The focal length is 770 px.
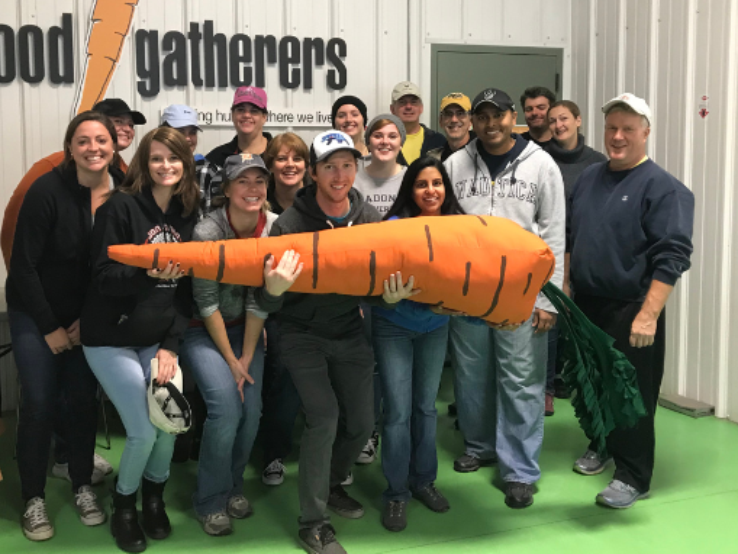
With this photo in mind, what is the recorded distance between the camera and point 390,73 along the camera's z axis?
190 inches

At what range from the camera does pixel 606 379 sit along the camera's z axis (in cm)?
281

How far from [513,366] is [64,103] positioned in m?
2.89

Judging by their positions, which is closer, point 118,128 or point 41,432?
point 41,432

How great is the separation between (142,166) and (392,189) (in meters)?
1.04

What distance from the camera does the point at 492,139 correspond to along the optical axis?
3.05m

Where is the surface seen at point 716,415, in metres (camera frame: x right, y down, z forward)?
(1.87, 0.75, 4.19)

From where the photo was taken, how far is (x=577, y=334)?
285 centimetres

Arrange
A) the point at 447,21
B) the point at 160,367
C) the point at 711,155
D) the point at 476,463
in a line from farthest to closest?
the point at 447,21 > the point at 711,155 > the point at 476,463 > the point at 160,367

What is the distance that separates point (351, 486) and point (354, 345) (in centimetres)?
84

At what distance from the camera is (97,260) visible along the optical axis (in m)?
2.55

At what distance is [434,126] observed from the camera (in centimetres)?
499

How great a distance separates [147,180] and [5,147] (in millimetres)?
1998

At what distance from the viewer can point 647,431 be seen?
3.09 m

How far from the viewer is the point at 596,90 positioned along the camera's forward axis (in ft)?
16.5

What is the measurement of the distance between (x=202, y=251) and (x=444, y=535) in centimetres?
136

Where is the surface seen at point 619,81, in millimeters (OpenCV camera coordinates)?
(1553, -1209, 4801)

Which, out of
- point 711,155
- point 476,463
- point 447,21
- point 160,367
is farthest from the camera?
point 447,21

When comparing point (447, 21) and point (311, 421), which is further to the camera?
point (447, 21)

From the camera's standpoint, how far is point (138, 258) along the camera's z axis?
2314mm

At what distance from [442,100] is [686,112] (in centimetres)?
134

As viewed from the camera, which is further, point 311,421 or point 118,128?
point 118,128

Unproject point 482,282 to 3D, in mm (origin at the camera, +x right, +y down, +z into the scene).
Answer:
(358, 16, 2445)
